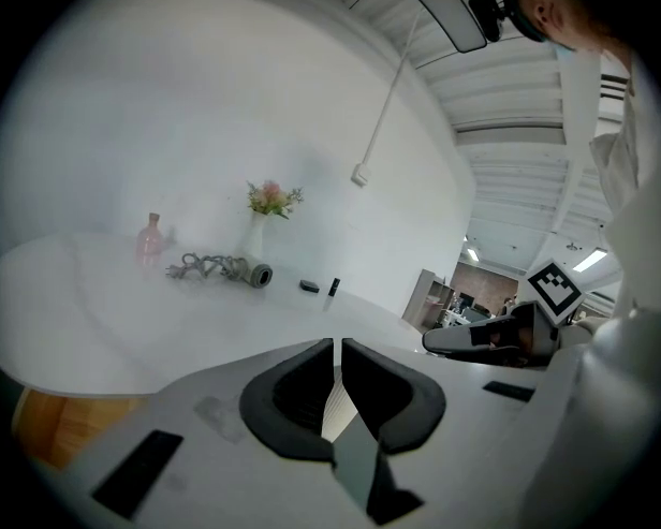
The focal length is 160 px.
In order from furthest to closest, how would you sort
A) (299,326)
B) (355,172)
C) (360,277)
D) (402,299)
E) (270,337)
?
1. (402,299)
2. (360,277)
3. (355,172)
4. (299,326)
5. (270,337)

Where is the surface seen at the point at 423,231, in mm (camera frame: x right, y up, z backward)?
(763, 272, -1214)

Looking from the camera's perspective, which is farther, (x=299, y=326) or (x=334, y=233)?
(x=334, y=233)

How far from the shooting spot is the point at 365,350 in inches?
3.58

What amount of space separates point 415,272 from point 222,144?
4.968 feet

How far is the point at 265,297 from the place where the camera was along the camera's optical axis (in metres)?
0.407

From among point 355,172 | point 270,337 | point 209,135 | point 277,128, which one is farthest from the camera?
point 355,172

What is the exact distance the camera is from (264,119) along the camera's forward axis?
490mm

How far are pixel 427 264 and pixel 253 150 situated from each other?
5.107 ft

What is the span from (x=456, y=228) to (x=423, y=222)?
2.741ft

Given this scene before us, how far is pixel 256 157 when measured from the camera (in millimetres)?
532

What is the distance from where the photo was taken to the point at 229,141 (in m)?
0.461

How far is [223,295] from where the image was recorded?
12.88 inches

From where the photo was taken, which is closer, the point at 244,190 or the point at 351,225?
the point at 244,190

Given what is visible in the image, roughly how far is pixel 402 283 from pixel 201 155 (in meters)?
1.452

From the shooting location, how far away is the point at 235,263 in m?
0.407

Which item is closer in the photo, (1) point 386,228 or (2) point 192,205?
(2) point 192,205

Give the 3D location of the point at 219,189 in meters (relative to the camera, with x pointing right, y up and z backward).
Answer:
(-0.414, 0.278, -0.505)

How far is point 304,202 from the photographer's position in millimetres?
683

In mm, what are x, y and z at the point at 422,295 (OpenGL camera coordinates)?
(808, -279, -1314)

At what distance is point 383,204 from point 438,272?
117.5cm

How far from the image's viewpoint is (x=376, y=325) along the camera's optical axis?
501 mm

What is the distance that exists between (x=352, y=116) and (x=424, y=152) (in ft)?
2.282
